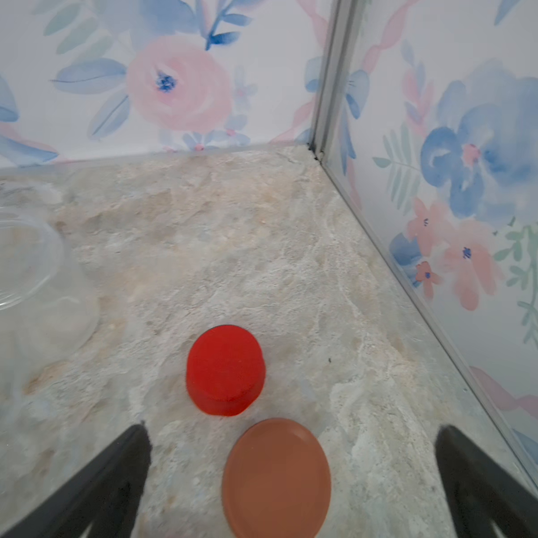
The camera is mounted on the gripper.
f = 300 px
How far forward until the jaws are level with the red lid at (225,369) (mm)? 131 mm
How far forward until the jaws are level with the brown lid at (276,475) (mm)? 76 mm
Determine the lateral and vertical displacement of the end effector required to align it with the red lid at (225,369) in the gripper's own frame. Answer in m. Left: 0.062 m / down: 0.098 m
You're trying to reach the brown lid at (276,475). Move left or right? Left
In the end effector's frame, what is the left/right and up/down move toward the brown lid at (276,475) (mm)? Left: 16 mm / down: 143 mm
